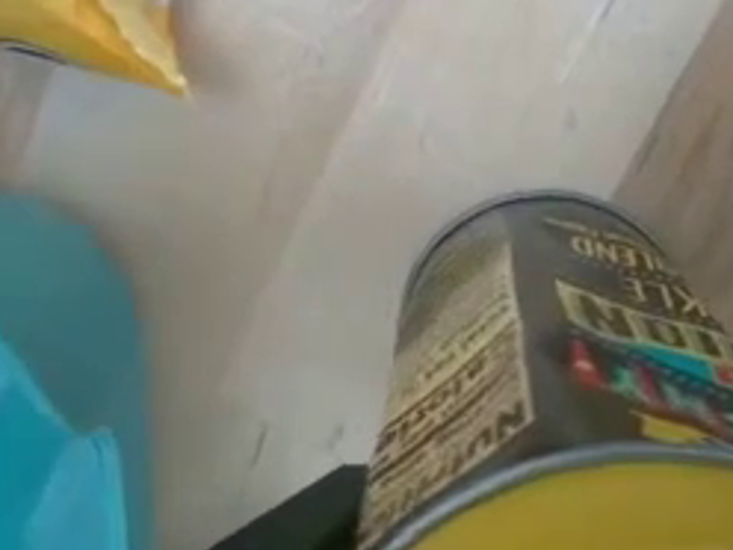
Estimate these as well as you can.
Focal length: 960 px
Along the viewing direction, how far away is the point at (701, 409) (cm)? Leave out the unit.
7.2
Range to the point at (137, 258) (cm)? Leave out the unit.
16.3
Give me the range from the camera to the point at (1, 397). (in cm) Leave out the unit.
17.2
So which is further, the point at (622, 25) or the point at (33, 356)?
point at (622, 25)
Please give distance of the point at (701, 409) from the point at (622, 25). (in cm) Leave out the unit.
9.0
What is the distance between the camera and the point at (666, 344) (cm)? Leave out the unit.
8.8
